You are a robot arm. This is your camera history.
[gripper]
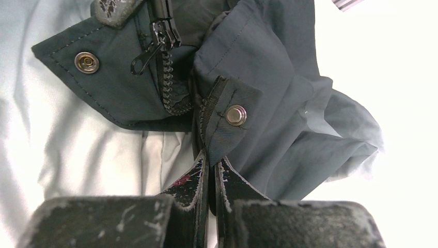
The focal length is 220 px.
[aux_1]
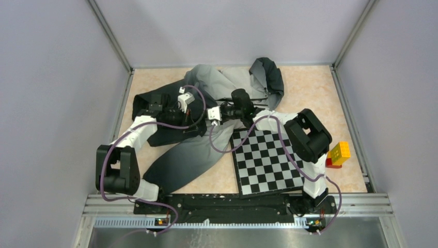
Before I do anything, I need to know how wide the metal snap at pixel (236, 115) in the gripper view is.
About 1.0 centimeters
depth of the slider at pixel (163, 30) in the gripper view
About 9.1 centimeters
